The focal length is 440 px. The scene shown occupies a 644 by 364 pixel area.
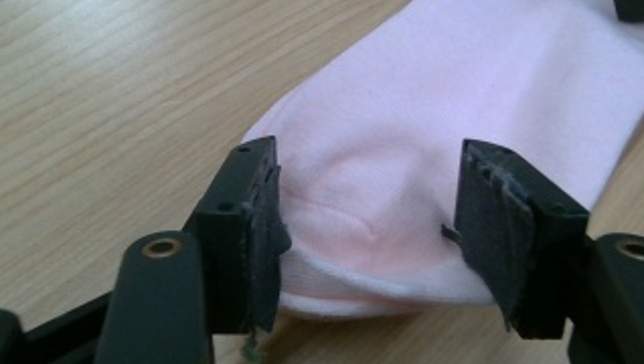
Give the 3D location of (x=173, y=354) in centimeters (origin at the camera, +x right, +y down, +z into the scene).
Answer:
(-1.6, 1.9, 4.9)

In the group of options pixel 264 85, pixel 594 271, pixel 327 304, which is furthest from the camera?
pixel 264 85

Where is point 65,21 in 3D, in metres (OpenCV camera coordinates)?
(-0.082, -0.052, 0.140)

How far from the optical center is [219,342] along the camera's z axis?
9.7 cm

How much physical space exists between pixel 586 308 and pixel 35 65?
0.15 meters

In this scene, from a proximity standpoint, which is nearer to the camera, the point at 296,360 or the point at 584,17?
the point at 296,360

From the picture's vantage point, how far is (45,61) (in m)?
0.13

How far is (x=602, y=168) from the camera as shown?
108 millimetres

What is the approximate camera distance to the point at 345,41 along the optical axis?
144 millimetres

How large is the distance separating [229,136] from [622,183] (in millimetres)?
111

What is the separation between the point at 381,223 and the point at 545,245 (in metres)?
0.04

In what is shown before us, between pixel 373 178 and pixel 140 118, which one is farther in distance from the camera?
pixel 140 118

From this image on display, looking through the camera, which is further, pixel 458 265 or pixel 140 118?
pixel 140 118

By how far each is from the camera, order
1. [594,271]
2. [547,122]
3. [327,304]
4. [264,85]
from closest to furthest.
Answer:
[594,271]
[327,304]
[547,122]
[264,85]

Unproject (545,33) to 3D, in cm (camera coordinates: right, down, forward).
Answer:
(6.9, -4.6, 13.3)

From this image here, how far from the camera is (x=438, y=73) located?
11.8 centimetres

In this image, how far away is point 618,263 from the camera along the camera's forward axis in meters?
0.06

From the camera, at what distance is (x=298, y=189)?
97 mm

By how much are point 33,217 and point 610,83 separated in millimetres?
157

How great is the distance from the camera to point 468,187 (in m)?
0.09

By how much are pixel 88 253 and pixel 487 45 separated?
121 millimetres

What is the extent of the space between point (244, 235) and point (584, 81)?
0.11 m

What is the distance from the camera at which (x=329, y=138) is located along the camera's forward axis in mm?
101
